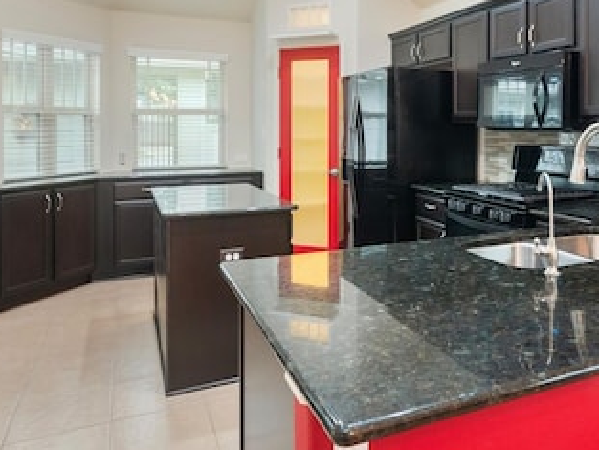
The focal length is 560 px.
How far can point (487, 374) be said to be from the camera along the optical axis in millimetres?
1005

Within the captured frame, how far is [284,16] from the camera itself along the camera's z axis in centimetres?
540

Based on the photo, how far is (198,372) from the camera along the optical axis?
337 cm

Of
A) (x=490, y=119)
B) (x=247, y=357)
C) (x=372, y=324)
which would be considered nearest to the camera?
(x=372, y=324)

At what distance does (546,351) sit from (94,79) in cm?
579

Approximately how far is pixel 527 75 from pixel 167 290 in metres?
2.45

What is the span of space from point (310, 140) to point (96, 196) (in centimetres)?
211

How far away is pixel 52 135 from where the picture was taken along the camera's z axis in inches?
224

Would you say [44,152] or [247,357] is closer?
[247,357]

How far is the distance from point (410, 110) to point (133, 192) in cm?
299

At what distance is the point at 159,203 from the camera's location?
3555 millimetres

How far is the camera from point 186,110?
6437mm

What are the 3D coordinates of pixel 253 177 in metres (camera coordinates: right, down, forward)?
(-0.46, -0.55, 6.31)

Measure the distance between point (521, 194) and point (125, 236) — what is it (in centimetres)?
396

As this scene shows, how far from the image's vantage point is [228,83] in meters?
6.51

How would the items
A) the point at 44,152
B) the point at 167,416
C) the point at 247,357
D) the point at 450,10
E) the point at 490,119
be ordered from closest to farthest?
the point at 247,357, the point at 167,416, the point at 490,119, the point at 450,10, the point at 44,152

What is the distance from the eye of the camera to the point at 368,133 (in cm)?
455

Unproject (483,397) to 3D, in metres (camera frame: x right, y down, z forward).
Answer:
(0.32, 0.29, 0.95)

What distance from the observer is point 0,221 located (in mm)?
4914

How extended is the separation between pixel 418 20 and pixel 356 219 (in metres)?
2.05

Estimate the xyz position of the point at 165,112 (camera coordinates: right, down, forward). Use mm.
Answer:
(-1408, -1262, 6348)

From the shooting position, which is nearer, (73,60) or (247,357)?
(247,357)
